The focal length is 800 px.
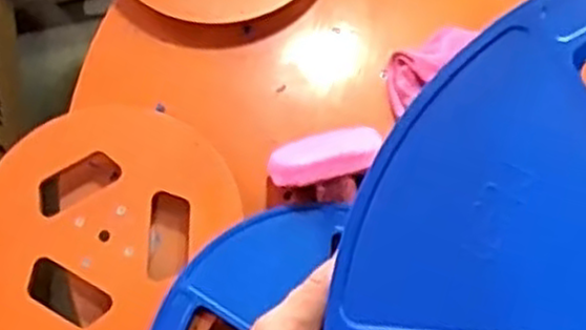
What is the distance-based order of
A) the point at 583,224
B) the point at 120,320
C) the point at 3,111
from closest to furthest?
the point at 583,224 < the point at 120,320 < the point at 3,111

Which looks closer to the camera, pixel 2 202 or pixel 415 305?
pixel 415 305

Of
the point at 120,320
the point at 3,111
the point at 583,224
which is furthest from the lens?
the point at 3,111

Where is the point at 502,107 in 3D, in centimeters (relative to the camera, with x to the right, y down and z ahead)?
(8.9, -2.5, 34.0)

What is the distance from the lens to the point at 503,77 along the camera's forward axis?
13.49 inches

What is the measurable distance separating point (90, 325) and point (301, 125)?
294 millimetres

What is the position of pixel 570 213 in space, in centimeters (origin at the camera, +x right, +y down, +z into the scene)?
(11.2, 1.9, 32.3)

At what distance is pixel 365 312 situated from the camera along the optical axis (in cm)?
35.0

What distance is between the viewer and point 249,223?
77.9cm

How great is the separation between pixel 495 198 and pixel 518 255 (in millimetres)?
26

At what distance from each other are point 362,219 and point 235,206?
470mm

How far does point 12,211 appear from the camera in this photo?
0.803 m

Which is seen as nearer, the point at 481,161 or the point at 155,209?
the point at 481,161

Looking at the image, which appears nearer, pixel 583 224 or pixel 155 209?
pixel 583 224

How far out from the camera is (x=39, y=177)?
0.816 meters

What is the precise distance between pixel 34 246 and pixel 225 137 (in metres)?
0.219

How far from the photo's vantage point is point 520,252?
328mm

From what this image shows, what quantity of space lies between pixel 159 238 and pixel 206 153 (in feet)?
0.325

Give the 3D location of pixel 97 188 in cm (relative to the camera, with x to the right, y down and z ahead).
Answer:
(-20.0, 2.3, 82.3)

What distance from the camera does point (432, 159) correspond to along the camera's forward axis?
1.148ft

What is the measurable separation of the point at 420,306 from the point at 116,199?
532 millimetres

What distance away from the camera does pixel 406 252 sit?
34.7 centimetres

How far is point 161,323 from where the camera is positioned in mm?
750
